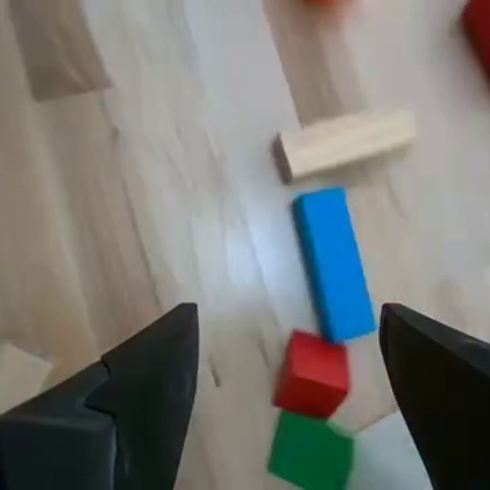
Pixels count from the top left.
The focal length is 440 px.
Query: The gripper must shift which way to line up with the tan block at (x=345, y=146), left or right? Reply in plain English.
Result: Right for the tan block at (x=345, y=146).
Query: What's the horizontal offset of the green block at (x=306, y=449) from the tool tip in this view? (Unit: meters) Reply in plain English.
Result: That's 0.014 m to the right.
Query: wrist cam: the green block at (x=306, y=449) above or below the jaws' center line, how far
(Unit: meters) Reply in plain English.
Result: A correction of 0.106 m down.
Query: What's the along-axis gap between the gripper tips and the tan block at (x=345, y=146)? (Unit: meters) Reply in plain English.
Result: Looks like 0.134 m.
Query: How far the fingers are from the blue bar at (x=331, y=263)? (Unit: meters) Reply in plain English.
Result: The blue bar at (x=331, y=263) is 0.113 m away.
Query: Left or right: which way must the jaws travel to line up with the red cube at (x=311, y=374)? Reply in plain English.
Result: Pretty sure it's right.
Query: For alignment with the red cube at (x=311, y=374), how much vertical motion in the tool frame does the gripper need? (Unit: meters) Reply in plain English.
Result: Jog 0.073 m down.
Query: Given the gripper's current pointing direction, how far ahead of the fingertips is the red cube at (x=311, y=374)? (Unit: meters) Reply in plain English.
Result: Around 0.076 m forward.
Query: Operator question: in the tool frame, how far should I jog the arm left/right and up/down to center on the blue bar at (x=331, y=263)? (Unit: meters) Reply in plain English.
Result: It's 0.027 m to the right and 0.028 m down in the gripper's frame.
